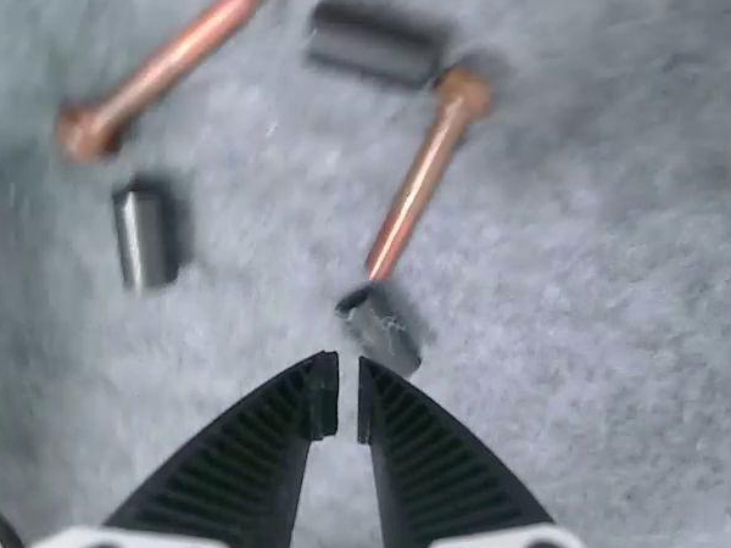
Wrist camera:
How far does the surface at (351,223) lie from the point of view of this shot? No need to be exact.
19 cm
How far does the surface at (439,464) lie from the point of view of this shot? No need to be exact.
10 cm
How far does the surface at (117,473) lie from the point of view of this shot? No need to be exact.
24 cm
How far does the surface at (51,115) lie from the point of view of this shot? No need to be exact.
18 cm
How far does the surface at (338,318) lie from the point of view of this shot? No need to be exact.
21 cm
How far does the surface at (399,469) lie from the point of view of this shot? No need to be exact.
10 cm
